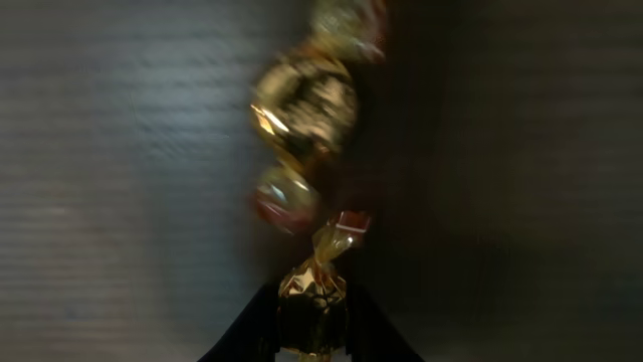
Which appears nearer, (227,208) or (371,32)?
(371,32)

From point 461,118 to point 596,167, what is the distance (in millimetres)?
39

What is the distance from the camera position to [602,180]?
3.41 inches

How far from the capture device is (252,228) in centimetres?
9.1

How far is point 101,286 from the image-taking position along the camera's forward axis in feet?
0.317

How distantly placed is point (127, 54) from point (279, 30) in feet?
0.121

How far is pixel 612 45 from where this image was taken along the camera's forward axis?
0.077 meters

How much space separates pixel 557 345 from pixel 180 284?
0.387 feet

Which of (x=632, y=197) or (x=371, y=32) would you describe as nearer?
(x=371, y=32)

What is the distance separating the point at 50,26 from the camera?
7.5cm

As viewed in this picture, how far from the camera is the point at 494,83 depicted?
8.0cm

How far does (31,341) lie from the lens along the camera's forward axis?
10.2 cm

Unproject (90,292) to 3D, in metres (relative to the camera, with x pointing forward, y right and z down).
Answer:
(0.097, -0.068, 0.032)

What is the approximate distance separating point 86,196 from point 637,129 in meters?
0.145

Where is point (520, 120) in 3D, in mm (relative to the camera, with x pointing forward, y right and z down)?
(82, 51, -16)

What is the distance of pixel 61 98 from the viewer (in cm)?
8.1

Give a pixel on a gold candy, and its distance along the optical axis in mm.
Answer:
(322, 255), 80 mm
